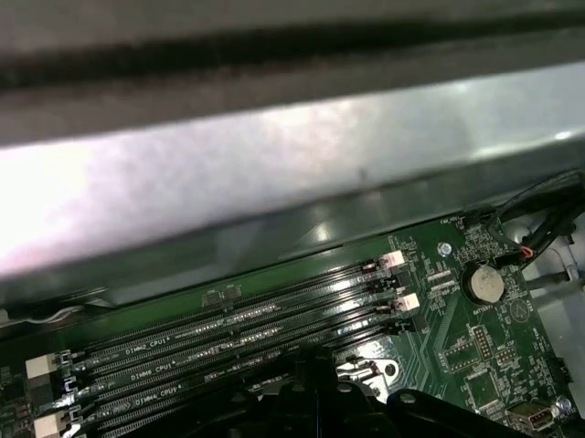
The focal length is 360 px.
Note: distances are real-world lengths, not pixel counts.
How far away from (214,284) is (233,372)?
3.9 cm

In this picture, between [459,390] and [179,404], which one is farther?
[459,390]

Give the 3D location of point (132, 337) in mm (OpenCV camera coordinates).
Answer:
(-67, 48, 152)

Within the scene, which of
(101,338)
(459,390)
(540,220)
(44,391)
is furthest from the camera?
(540,220)

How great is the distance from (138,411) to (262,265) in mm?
79

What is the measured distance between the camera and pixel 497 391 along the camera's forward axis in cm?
18.4

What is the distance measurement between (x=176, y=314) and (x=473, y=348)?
5.87 inches

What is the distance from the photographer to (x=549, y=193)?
242mm

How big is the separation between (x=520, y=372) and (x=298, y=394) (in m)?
0.153

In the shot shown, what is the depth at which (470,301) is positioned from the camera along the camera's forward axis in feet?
0.631

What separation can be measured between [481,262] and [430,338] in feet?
0.165

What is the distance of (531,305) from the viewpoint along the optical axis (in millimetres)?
201

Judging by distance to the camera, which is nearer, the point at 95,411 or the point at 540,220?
the point at 95,411

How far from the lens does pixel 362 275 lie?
7.01 inches

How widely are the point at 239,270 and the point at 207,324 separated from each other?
28mm

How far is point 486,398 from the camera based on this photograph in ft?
0.595

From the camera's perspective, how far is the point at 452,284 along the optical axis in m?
0.192

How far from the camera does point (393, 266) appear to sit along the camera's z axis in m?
0.169

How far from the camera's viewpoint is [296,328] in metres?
0.167

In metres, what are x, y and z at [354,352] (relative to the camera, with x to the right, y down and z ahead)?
(0.030, 0.061, 0.170)

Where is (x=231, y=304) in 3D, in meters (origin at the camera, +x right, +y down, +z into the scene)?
(-0.027, 0.036, 0.163)

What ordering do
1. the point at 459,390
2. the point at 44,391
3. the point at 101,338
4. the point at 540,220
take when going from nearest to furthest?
1. the point at 44,391
2. the point at 101,338
3. the point at 459,390
4. the point at 540,220
